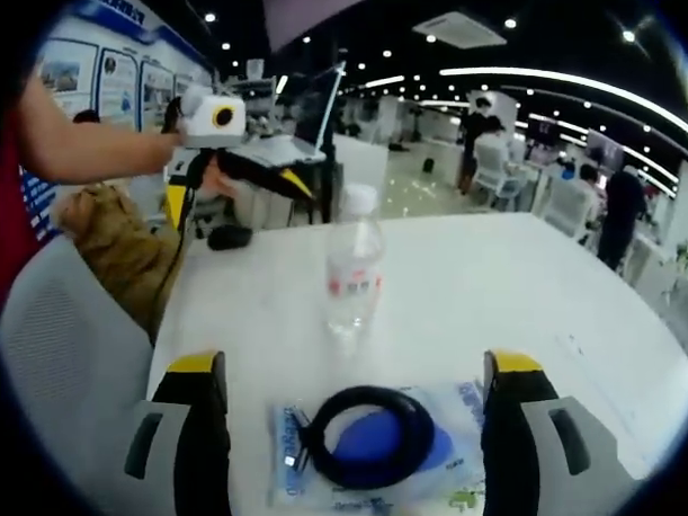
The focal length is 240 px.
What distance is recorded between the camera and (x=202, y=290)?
0.336 m

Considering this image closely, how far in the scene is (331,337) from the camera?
28.5 cm

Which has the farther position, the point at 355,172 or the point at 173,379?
the point at 355,172

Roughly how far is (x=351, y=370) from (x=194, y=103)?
0.352 meters

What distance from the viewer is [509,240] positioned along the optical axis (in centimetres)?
54.5

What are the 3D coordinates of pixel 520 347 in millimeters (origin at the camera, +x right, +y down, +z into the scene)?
(251, 131, 256)

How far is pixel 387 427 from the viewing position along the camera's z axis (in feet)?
0.579

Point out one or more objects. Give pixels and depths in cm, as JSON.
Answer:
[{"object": "bottle", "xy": [354, 277], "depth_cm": 23.0}]

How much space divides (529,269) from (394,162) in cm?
495.2

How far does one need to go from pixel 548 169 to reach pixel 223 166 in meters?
3.642

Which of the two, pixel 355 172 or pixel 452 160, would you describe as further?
pixel 452 160

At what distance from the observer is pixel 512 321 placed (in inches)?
11.82

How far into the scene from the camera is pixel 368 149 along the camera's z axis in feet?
6.107

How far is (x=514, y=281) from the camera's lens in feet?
1.276

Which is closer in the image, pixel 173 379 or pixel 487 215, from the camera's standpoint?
pixel 173 379

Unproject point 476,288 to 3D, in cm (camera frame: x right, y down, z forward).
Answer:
(23.1, 5.6, 37.0)

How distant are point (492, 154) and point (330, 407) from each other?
9.451ft

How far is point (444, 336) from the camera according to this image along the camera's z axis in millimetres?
286
